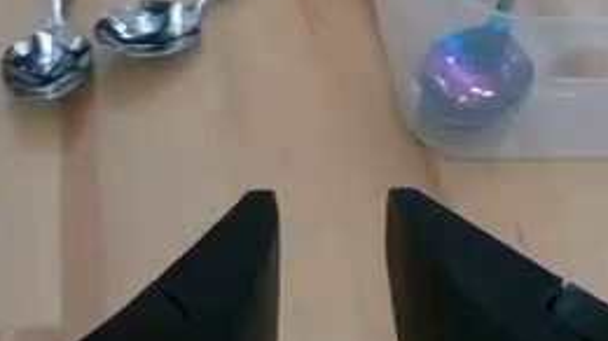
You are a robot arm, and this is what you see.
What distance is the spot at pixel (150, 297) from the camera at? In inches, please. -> about 2.9 in
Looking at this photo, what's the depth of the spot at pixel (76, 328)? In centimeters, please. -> about 23.9 cm
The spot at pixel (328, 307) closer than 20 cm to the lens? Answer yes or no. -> no
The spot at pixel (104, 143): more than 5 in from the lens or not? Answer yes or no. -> yes
